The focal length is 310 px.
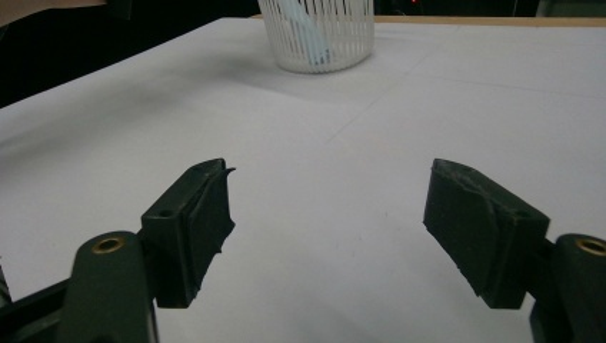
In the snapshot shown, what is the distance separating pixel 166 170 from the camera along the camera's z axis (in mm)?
257

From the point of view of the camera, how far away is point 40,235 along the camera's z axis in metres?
0.222

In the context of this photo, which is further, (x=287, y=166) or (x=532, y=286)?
(x=287, y=166)

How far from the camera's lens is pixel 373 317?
0.448 feet

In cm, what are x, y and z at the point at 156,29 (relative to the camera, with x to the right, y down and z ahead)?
(-32.0, -31.2, 67.8)

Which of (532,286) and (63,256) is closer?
(532,286)

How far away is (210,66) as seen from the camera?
44.0 centimetres

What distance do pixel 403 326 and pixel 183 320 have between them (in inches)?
4.08

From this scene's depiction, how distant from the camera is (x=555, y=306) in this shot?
6.3 cm

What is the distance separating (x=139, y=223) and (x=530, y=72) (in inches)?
13.30

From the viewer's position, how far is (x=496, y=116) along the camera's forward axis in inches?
9.02

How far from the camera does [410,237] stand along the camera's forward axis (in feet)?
0.539

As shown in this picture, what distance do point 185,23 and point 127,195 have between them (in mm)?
615

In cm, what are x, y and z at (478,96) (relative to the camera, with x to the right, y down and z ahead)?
(14.5, -6.2, 25.5)

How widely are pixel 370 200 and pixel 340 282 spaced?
0.057m

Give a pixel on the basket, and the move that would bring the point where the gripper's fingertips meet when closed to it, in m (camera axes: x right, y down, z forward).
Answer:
[319,33], offset (0.008, -0.146, 0.202)

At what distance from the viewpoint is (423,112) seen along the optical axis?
252 mm

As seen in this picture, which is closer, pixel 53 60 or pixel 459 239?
pixel 459 239
